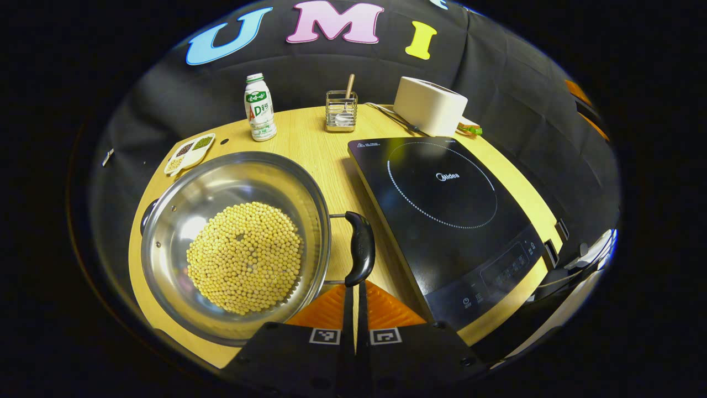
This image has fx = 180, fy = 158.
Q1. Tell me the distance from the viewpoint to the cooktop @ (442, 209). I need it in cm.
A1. About 20.5 centimeters.

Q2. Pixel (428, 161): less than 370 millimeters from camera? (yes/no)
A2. Yes.

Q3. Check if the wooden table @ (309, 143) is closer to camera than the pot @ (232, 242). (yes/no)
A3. No.

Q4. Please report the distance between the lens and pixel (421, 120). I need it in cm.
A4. About 40.1 centimeters.

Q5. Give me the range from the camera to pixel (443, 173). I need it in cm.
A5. About 24.8 centimeters.

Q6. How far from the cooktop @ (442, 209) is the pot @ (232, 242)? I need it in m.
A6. About 0.284 meters.

